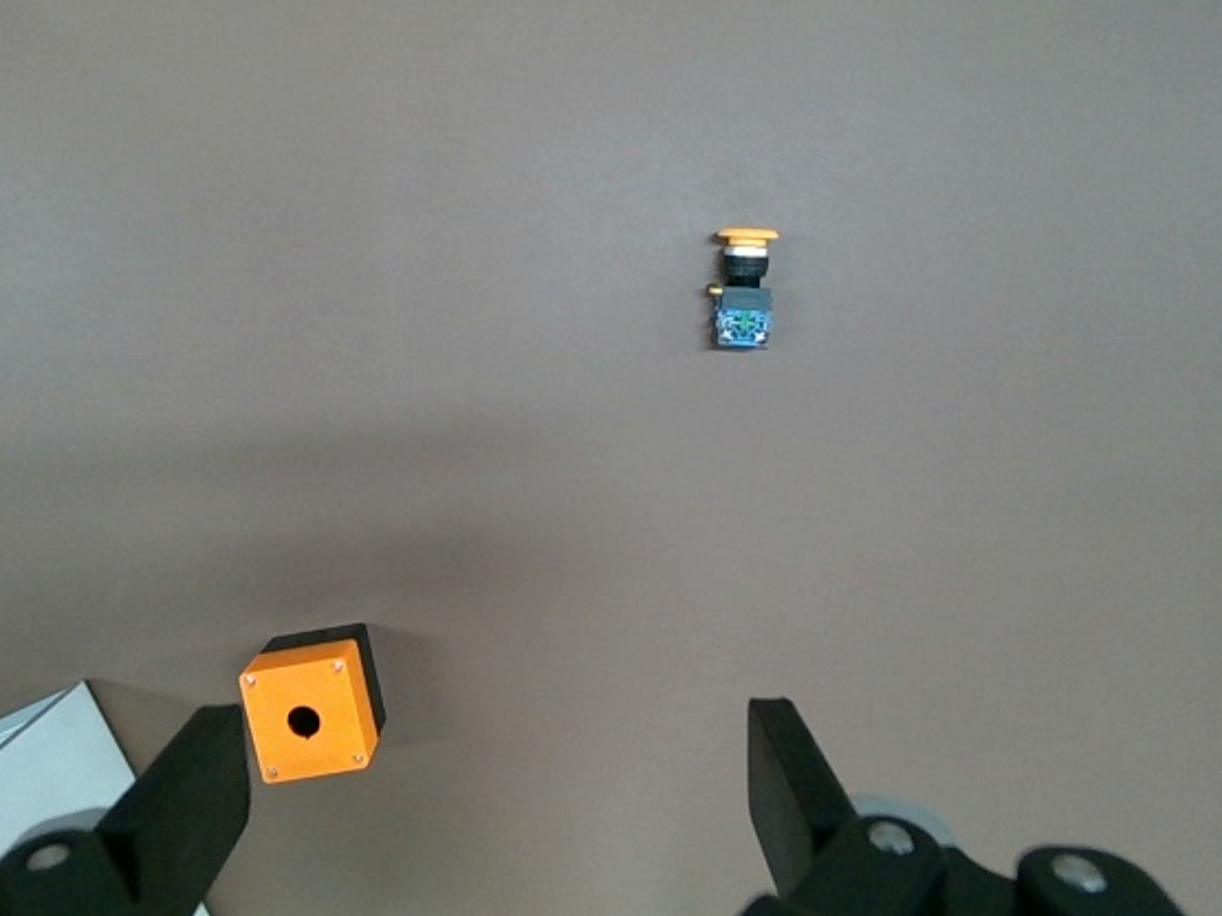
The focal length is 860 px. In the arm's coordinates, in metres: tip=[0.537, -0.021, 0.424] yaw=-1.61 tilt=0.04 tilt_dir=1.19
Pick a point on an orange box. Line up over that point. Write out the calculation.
Orange box: at (311, 690)
Where the gripper would land: (552, 429)
Error right in the image ≈ -0.157 m
Error up in the image ≈ -0.161 m
Image right, in the arm's axes = (cos(yaw), sin(yaw)) = (cos(-1.61), sin(-1.61)) = (-0.039, -0.999)
Image up, in the arm's axes = (-sin(yaw), cos(yaw)) = (0.999, -0.039)
Move = error right · image right + error up · image up = -0.157 · (-0.039, -0.999) + (-0.161) · (0.999, -0.039) = (-0.155, 0.163) m
Goal = tip + move = (0.537, -0.021) + (-0.155, 0.163) = (0.382, 0.142) m
Distance to move = √((-0.155)² + 0.163²) = 0.225 m
Lined up before the move (within 0.02 m)? 0.225 ≥ 0.02, so no
